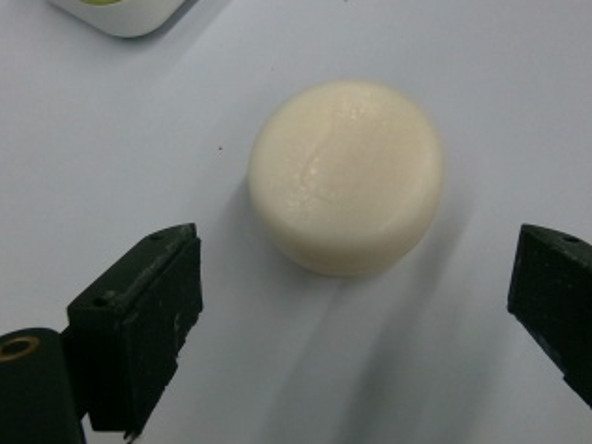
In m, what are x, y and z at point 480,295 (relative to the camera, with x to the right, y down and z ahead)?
(0.067, 0.026, 0.143)

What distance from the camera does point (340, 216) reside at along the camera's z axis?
120 millimetres

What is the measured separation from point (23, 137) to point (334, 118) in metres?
0.158

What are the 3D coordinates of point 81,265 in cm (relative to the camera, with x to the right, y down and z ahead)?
(-8.9, 1.8, 17.4)

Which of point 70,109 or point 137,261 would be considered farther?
point 70,109

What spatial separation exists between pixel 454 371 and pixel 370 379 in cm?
2.9

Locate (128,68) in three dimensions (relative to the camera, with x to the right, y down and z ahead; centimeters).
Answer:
(-8.2, -7.6, 20.5)

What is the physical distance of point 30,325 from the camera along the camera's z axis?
16.9 cm

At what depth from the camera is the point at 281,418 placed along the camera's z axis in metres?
0.143

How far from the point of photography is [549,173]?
15.3 cm

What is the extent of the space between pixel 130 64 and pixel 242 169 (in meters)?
0.085

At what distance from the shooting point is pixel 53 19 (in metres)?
0.224

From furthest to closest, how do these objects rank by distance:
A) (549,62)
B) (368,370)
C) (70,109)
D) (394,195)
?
1. (70,109)
2. (549,62)
3. (368,370)
4. (394,195)

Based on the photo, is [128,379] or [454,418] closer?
[128,379]

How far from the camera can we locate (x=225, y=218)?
0.561 feet

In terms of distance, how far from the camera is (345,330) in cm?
14.8

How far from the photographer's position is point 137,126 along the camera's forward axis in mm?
192

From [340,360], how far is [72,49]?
0.202 meters

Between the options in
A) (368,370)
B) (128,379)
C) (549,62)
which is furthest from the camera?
(549,62)

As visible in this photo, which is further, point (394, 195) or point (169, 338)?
point (394, 195)

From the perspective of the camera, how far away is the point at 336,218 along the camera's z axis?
12.1 cm

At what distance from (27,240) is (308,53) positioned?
0.151 metres

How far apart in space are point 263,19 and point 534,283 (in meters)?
0.180
